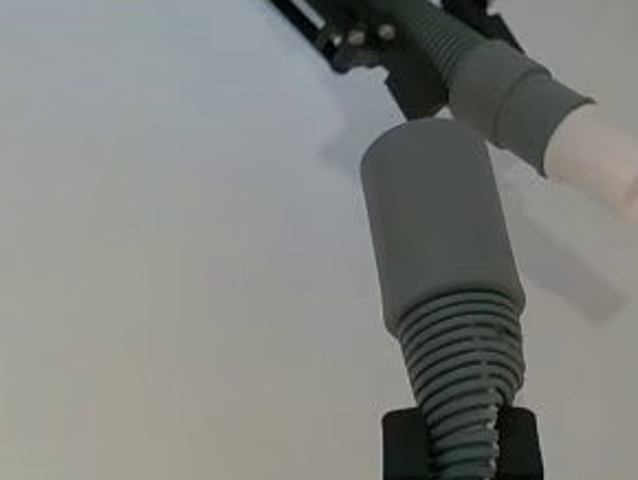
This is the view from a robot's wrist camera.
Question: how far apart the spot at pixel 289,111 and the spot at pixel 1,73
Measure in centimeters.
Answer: 15 centimeters

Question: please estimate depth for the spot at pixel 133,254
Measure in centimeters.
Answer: 37 centimeters

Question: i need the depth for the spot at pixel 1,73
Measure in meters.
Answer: 0.47 meters

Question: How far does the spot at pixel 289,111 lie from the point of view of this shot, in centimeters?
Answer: 45 centimeters

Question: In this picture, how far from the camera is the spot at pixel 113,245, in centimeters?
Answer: 37 centimeters

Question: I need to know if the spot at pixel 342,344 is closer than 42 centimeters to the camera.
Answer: yes

